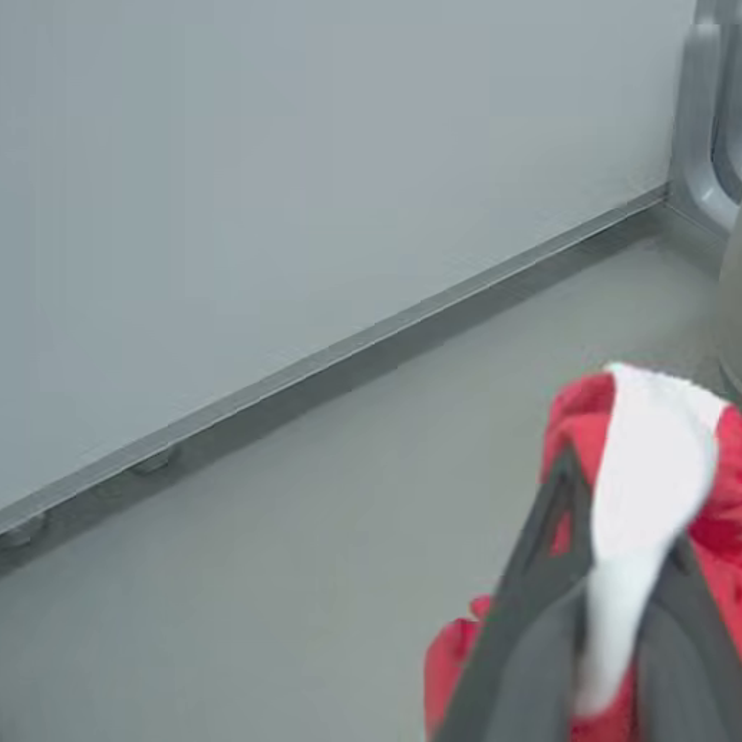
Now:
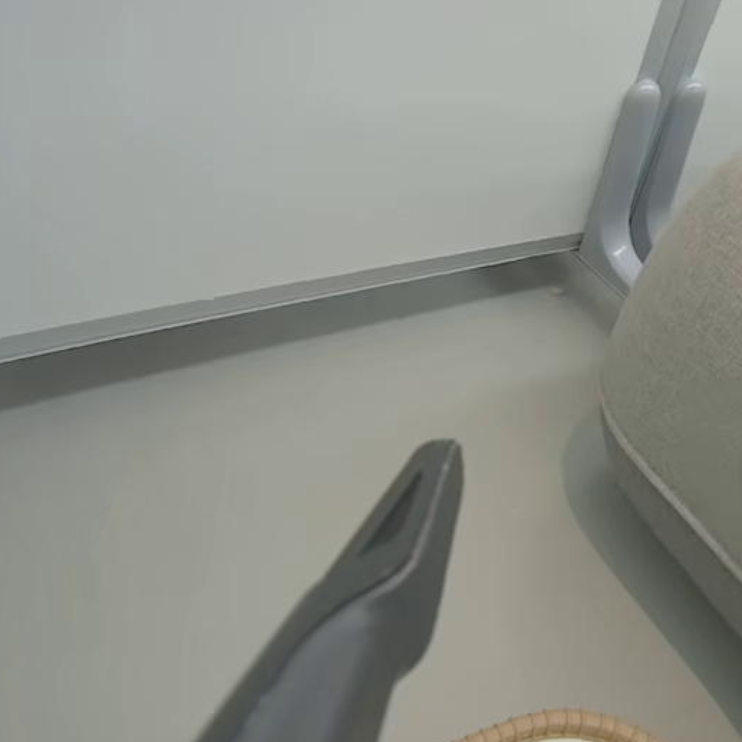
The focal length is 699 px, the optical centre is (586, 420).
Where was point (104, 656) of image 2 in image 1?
[351, 645]
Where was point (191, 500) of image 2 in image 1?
[384, 506]
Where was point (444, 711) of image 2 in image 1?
hidden
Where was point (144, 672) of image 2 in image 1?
[384, 653]
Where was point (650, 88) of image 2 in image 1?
[710, 27]
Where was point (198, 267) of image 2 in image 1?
[345, 309]
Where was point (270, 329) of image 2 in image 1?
[409, 341]
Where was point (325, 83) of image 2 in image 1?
[415, 124]
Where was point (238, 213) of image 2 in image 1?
[367, 255]
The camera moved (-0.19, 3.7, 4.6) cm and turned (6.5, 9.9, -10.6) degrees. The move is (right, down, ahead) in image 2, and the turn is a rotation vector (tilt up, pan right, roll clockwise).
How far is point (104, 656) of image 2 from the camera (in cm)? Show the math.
Match in image 1: (351, 645)
Lens distortion: too large to triangulate
Depth ≈ 40.0 cm
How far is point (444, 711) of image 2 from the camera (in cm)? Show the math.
Match in image 1: hidden, so can't triangulate
Depth ≈ 43.7 cm
